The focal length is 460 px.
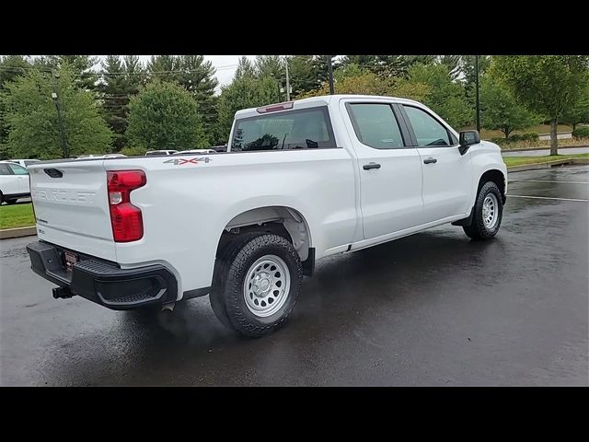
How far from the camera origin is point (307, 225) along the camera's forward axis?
13.9ft

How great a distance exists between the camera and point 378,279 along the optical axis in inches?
210

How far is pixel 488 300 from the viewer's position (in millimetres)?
4453

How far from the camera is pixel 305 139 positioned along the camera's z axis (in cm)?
491

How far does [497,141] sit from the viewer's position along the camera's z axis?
43656 millimetres

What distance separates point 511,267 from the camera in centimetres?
545

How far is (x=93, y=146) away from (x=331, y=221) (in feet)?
107

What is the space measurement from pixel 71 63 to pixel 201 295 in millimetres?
46373

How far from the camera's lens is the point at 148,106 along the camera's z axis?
118ft

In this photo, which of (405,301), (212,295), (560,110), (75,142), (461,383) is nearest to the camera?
(461,383)

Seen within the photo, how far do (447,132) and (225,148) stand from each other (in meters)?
3.01

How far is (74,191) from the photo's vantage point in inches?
141

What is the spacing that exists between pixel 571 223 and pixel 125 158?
7.25 m

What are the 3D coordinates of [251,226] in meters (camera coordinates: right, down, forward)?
(-0.39, 0.06, 4.27)

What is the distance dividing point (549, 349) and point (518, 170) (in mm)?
17082

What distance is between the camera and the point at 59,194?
3.79 m

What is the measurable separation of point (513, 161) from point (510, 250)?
56.4 feet

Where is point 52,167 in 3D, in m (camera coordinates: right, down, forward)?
(-1.98, -0.44, 3.80)

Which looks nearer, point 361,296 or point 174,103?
point 361,296

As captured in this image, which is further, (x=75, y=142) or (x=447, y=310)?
(x=75, y=142)

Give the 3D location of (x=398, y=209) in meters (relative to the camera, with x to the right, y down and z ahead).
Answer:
(1.16, -0.13, 5.13)

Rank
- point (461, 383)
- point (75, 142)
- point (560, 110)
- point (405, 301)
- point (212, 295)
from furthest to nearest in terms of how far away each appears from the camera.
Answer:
point (75, 142)
point (560, 110)
point (405, 301)
point (212, 295)
point (461, 383)

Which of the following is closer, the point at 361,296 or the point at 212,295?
the point at 212,295
